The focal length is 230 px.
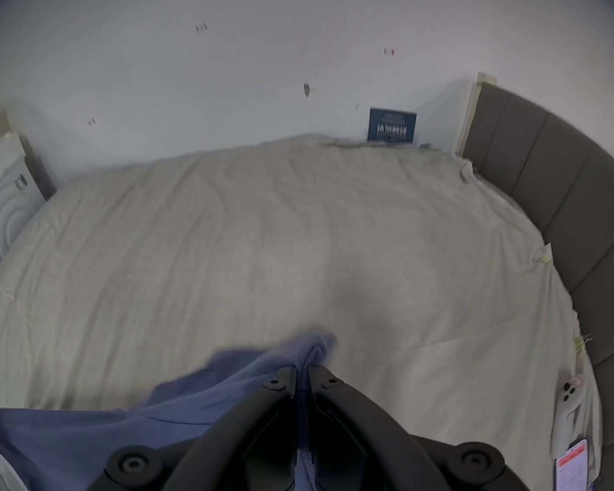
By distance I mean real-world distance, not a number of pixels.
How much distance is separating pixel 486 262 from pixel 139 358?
59.2 centimetres

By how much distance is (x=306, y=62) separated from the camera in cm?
62.7

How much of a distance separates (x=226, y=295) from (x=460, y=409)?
14.28 inches

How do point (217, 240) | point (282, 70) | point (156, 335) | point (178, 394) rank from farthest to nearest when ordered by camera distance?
point (282, 70) → point (217, 240) → point (156, 335) → point (178, 394)

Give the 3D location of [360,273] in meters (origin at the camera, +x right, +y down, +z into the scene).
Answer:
(0.082, 0.043, 0.348)

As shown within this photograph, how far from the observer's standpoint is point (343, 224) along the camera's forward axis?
428mm

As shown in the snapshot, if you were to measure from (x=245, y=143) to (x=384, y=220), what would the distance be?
2.132ft

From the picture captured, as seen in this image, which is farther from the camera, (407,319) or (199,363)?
(407,319)

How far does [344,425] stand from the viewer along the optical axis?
0.194 ft

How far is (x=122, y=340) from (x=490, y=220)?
0.730m

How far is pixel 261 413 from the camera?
0.204 ft

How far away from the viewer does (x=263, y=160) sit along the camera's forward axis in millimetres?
649

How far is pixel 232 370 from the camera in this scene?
9.93 inches

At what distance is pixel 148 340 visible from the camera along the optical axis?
27.9cm

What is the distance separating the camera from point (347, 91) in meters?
0.694

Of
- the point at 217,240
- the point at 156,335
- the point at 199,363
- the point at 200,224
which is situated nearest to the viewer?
the point at 199,363

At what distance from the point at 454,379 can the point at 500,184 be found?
0.562 m

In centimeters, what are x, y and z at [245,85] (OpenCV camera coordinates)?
(-20.9, -55.7, 68.0)

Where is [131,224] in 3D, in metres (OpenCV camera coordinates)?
(-0.434, -0.062, 0.479)

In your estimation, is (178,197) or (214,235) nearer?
(214,235)

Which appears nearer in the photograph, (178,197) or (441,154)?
(178,197)

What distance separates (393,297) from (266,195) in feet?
1.119

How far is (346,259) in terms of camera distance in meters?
0.369
